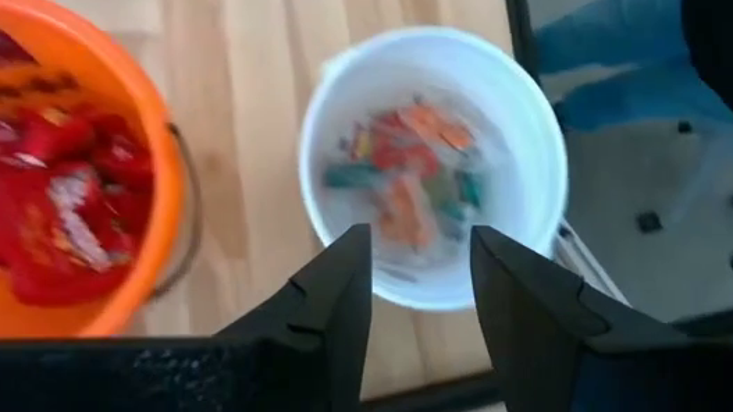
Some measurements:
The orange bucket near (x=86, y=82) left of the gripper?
Yes
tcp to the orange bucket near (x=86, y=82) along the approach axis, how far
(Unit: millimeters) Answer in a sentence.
Along the gripper's pointing direction, the orange bucket near (x=86, y=82) lies ahead of the fingertips by 140 mm.
